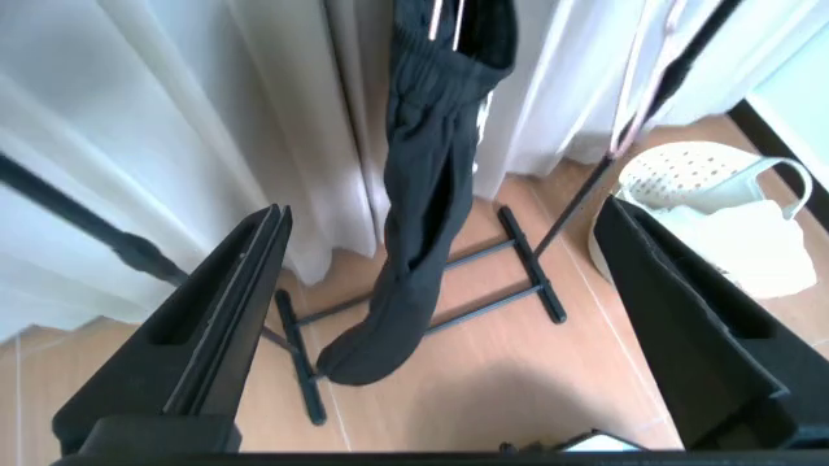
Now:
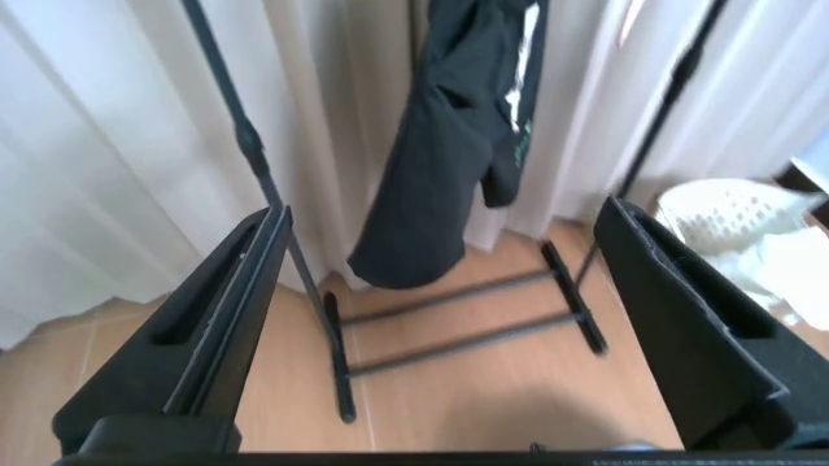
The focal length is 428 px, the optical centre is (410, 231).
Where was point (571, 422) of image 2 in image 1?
[534, 395]
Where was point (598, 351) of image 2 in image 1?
[557, 320]
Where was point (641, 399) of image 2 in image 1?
[598, 363]
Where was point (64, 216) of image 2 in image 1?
out of view
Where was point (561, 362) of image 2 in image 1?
[522, 336]
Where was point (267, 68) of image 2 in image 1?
[148, 101]
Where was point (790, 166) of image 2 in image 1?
[743, 101]
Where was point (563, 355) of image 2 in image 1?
[524, 328]
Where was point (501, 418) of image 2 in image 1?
[468, 400]
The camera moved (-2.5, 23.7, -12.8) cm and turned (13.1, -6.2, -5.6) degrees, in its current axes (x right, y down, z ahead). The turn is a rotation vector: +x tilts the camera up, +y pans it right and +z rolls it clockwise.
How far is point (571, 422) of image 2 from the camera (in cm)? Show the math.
Same point in image 1: (534, 395)
Lens distortion: small
Without the rotation = (534, 395) rotated by (-13.1, 6.2, 5.6) degrees = (582, 547)
Shift in y = 547 - 422 = 125 px
Pixels from centre = 547 - 231 = 316 px
Depth = (focal length * move down - pixels from centre * move ahead) / shift = (428 * 23.7 - 316 * (-12.8)) / 125 = (10143.6 - (-4044.8)) / 125 = 14188.4 / 125 = 113.5 cm
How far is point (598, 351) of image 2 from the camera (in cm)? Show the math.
Same point in image 1: (557, 320)
Lens distortion: small
Without the rotation = (557, 320) rotated by (-13.1, 6.2, 5.6) degrees = (610, 455)
Shift in y = 455 - 351 = 104 px
Pixels from centre = 455 - 231 = 224 px
Depth = (focal length * move down - pixels from centre * move ahead) / shift = (428 * 23.7 - 224 * (-12.8)) / 104 = (10143.6 - (-2867.2)) / 104 = 13010.8 / 104 = 125.1 cm
